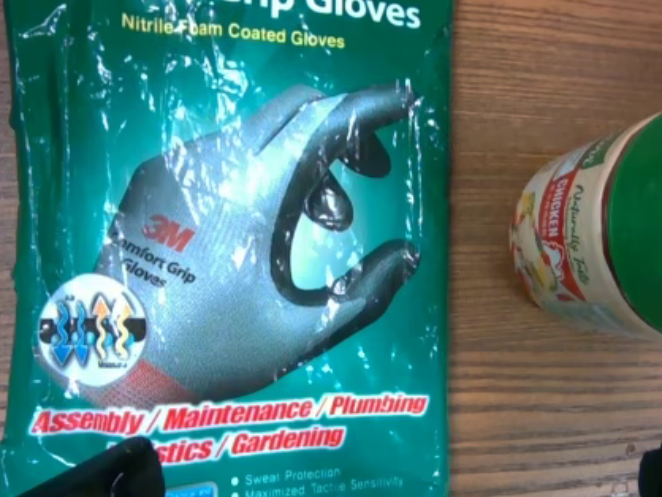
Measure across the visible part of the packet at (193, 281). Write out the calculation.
Real size ≈ 12.9 cm
Edges: (15, 281), (445, 281)
Size in pixels = 445 - 15 = 430 px
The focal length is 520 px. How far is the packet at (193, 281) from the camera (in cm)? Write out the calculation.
Distance = focal length · real size / size in pixels = 520 · 12.9 / 430 = 15.6 cm
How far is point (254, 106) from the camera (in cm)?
15.6
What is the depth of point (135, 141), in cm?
14.9
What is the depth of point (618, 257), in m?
0.131
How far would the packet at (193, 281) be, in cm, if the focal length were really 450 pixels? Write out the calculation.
Distance = focal length · real size / size in pixels = 450 · 12.9 / 430 = 13.5 cm
